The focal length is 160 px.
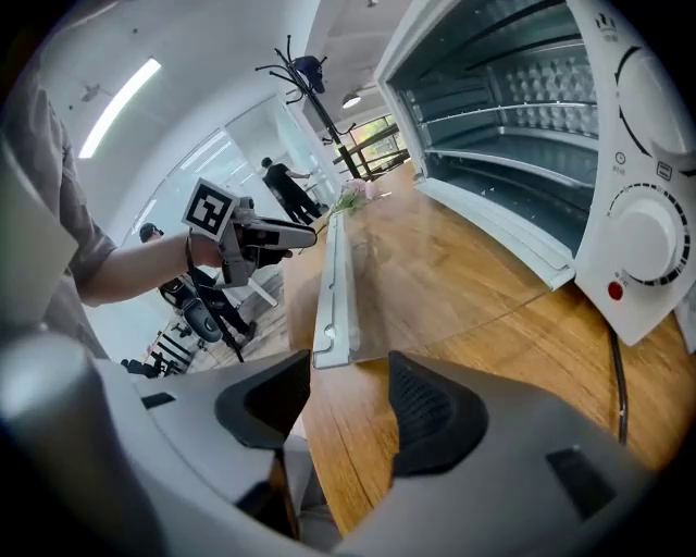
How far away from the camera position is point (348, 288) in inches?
6.42

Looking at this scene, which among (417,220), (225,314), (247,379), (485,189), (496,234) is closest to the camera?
(247,379)

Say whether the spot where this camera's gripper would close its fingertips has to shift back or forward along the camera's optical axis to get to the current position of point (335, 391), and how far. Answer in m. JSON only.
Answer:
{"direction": "forward", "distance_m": 0.032}

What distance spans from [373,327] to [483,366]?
0.348 ft

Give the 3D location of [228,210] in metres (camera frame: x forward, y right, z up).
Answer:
(0.172, -0.151, 0.080)

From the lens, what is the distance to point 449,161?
9.66 inches

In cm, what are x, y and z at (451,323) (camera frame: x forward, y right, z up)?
(12.6, 9.0, -4.3)

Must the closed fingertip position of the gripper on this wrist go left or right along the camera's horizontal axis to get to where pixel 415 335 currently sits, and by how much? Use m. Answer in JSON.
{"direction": "right", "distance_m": 0.068}

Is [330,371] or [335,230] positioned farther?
[335,230]

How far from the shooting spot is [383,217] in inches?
13.30

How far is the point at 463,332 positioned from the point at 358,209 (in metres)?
0.418

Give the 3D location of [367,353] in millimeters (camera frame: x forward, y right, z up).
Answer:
(152, 18, -78)

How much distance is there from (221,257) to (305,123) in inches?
106.59

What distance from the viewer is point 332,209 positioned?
0.450 metres

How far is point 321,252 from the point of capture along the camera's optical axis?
364 millimetres

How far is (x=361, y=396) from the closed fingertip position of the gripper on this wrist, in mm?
60

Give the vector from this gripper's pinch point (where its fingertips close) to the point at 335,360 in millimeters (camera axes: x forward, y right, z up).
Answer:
(2, -3, -9)

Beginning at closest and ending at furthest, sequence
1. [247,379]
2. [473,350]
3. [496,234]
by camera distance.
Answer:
[247,379]
[473,350]
[496,234]

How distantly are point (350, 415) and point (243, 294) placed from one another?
3.058m

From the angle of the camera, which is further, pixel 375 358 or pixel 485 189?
pixel 485 189

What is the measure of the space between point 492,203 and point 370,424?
26.5 centimetres

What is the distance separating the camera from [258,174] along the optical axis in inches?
76.84

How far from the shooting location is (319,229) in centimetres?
48.5

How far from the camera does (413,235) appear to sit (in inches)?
9.46

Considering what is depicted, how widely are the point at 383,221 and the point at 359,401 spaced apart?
304mm

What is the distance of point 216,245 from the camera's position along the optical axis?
0.635 feet

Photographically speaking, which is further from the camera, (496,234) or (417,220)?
(417,220)
